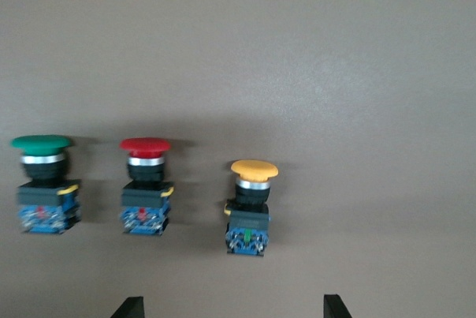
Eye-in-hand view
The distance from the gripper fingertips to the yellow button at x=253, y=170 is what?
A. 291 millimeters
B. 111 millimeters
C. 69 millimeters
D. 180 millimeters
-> B.
